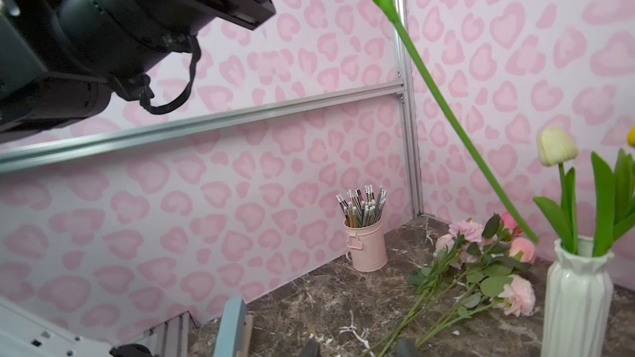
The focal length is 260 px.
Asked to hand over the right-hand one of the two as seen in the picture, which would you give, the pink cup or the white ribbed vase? The white ribbed vase
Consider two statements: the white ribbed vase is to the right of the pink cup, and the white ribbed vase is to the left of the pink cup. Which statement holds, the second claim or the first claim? The first claim
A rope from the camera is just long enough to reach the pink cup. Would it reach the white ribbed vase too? Yes
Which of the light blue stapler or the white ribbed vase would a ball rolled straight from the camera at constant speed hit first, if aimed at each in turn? The white ribbed vase
